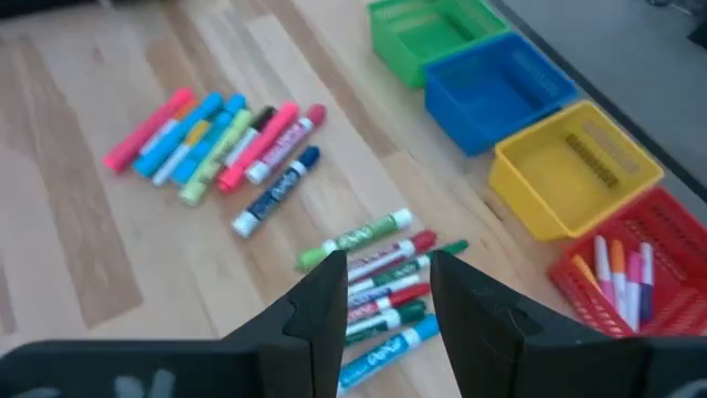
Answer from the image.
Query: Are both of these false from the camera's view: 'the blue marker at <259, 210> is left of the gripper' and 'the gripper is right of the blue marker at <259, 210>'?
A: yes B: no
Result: B
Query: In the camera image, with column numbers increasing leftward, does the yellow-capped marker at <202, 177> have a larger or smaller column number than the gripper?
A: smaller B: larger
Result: B
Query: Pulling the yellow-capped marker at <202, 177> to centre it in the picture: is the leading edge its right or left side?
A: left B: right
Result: B
